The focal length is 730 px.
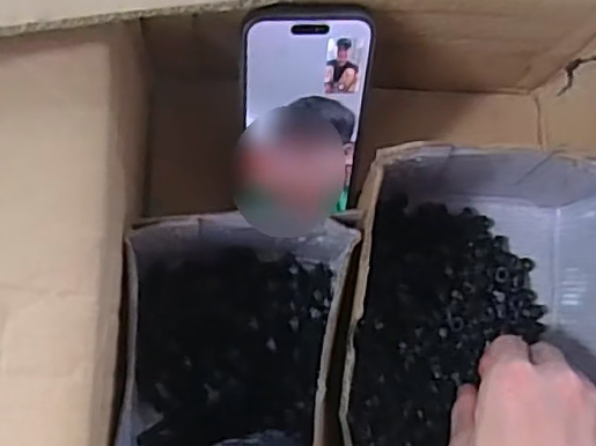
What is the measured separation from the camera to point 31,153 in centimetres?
33.9

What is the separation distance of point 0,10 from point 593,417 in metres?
0.337

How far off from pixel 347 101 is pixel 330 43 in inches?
1.50

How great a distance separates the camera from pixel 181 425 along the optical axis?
45.0cm

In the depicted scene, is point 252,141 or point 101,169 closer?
point 101,169

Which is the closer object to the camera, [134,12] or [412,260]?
[134,12]

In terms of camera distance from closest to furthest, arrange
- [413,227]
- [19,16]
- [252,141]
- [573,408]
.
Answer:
[19,16] → [573,408] → [252,141] → [413,227]

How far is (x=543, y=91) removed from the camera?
51.3 centimetres

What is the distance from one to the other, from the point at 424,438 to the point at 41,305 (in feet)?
0.799

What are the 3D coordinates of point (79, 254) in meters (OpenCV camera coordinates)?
(-0.103, 0.015, 0.336)

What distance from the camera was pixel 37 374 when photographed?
1.077 feet

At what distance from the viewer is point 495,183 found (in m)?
0.499

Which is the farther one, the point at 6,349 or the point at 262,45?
the point at 262,45

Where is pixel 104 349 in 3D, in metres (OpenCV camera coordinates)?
(-0.093, 0.061, 0.343)

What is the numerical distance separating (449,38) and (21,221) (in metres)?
0.262

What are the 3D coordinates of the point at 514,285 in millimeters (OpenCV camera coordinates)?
(140, 41, 478)

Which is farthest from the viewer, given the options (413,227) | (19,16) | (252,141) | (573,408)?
(413,227)

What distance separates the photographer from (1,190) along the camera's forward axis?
0.337m

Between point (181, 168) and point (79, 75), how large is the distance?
0.148 meters

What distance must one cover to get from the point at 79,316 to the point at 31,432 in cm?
5.7

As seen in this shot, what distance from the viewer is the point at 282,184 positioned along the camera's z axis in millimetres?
444

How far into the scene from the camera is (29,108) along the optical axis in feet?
1.118

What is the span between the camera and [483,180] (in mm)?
501
